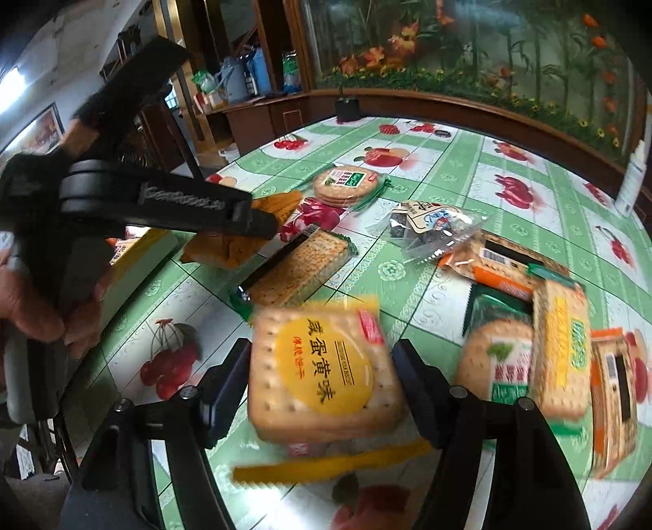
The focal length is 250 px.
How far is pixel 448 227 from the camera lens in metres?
0.162

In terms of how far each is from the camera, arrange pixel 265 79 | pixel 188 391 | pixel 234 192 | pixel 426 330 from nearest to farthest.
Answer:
pixel 188 391
pixel 234 192
pixel 426 330
pixel 265 79

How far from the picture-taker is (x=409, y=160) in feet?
1.089

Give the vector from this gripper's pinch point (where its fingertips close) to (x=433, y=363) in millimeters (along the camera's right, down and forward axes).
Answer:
(69, 19, 14)

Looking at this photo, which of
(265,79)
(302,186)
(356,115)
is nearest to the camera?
(302,186)

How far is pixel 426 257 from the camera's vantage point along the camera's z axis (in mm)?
171

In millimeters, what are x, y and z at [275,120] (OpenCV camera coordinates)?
(-276, -890, 1231)

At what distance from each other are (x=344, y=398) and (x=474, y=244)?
148 millimetres

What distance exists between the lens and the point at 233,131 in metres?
1.421

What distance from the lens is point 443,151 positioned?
1.142 feet

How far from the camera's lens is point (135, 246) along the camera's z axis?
20.4 cm

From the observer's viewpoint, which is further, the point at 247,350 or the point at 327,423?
the point at 247,350

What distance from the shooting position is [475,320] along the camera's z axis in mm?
135

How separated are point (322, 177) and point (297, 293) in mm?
167

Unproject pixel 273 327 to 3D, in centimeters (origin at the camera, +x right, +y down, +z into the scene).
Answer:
(-2.4, 2.4, 11.6)

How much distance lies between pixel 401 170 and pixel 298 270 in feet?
0.731

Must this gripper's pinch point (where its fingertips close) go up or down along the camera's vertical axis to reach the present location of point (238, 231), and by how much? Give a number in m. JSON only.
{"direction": "up", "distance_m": 0.055}

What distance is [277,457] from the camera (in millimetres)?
117

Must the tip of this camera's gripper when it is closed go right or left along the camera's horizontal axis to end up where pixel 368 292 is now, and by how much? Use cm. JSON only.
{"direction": "right", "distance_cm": 3.3}

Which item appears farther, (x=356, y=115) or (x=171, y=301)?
(x=356, y=115)

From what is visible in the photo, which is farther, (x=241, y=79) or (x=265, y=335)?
(x=241, y=79)

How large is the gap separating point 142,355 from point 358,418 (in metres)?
0.196

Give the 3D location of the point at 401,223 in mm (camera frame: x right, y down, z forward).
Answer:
(65, -44, 199)

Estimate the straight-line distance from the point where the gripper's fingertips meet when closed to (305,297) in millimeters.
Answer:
61

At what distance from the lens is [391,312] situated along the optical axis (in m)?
0.173

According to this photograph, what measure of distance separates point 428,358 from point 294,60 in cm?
153.5

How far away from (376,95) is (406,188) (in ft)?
3.402
